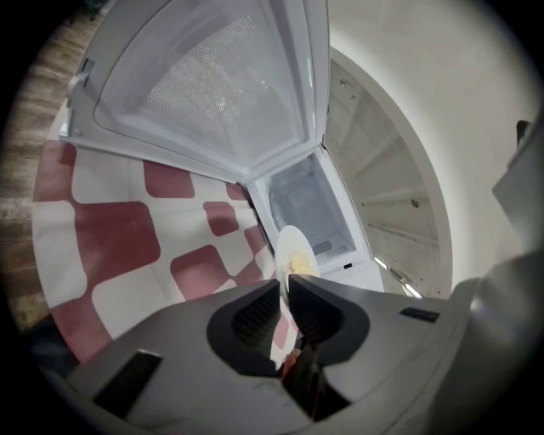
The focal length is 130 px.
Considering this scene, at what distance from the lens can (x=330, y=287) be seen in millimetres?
75

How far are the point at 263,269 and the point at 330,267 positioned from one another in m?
0.18

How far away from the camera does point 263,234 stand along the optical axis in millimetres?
351

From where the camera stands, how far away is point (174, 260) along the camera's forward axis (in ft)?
0.37

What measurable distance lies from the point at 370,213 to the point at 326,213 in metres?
4.86

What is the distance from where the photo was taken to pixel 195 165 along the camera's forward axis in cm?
17.6

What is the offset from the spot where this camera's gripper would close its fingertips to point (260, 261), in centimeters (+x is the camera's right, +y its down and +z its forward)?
(-4.4, 5.0, 16.7)

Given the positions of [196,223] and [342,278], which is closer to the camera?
[196,223]

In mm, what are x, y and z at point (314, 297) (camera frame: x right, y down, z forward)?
(24, 52, 71)

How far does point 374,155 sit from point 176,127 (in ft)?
13.11

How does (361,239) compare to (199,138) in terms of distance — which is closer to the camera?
(199,138)

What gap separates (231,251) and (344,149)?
5047mm

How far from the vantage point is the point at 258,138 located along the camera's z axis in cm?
20.4

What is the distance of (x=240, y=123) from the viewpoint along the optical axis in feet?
0.50

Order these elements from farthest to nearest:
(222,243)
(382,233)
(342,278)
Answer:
(382,233) → (342,278) → (222,243)

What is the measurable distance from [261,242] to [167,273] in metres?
0.23

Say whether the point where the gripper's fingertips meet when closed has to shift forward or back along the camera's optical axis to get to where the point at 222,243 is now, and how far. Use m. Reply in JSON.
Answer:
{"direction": "forward", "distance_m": 0.088}

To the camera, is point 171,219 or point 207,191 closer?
point 171,219

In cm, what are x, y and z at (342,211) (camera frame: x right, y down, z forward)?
(16.2, -0.8, 29.4)

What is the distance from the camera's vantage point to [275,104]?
0.465 ft

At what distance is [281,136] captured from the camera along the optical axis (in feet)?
0.73

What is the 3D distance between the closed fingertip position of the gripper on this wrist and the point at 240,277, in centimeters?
12.1

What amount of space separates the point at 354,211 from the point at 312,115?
0.23 metres

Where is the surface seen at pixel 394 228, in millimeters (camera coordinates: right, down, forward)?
(3440, 372, 2958)

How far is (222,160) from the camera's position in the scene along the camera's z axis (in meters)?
0.21

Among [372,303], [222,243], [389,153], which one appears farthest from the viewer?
[389,153]

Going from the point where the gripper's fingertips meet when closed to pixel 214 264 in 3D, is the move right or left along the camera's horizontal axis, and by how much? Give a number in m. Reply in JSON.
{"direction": "left", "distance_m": 0.094}
